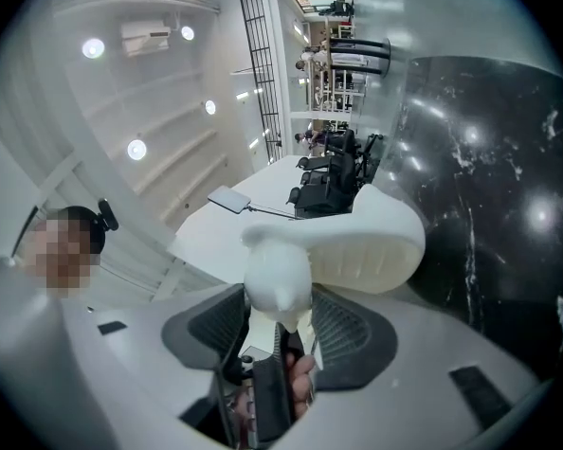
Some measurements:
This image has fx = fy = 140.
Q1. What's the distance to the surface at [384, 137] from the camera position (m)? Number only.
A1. 1.471

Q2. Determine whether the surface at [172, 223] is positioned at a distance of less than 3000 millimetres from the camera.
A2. No.

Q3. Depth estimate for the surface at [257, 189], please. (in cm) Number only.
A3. 344.5

